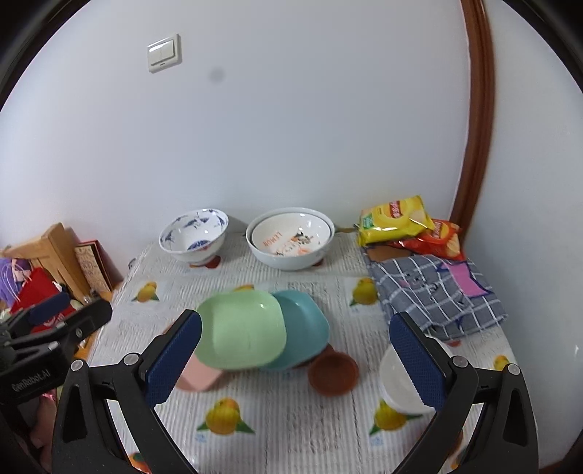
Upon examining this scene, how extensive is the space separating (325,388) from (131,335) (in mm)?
391

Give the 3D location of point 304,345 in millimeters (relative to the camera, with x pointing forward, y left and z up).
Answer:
(341, -14, -156)

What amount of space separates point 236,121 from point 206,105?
3.45 inches

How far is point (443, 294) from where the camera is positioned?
368 millimetres

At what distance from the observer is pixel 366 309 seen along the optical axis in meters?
0.395

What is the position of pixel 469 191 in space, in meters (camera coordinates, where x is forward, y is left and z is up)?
(0.509, -0.516, 0.171)

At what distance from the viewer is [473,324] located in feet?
1.000

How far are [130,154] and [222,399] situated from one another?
0.632 meters

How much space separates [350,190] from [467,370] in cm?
54.7

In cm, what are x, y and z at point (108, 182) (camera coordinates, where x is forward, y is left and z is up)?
(49.5, 58.6, 20.6)

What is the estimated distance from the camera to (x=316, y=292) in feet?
1.421

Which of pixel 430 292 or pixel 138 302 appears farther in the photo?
pixel 138 302

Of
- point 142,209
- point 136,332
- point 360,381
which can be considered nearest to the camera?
point 360,381

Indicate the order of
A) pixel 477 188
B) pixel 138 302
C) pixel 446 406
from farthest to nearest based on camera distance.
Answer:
pixel 477 188 → pixel 138 302 → pixel 446 406

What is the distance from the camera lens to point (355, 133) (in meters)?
0.471

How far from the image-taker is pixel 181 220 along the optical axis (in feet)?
1.775

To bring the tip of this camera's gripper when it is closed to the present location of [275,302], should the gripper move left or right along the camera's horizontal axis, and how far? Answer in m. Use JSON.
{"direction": "left", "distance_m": 0.034}

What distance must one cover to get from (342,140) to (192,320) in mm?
510

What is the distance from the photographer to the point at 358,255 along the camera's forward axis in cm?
51.3

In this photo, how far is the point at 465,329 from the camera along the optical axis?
1.009ft

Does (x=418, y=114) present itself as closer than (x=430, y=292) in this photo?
No

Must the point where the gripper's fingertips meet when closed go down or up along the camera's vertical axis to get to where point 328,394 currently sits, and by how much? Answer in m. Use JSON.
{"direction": "down", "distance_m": 0.162}

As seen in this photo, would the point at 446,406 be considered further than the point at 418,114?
No

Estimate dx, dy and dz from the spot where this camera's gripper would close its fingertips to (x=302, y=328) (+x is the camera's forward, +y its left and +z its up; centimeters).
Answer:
(23.9, -1.0, -10.0)

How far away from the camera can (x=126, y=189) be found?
51.8 cm

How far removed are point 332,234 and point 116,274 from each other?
869mm

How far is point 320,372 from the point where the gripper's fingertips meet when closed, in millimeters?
221
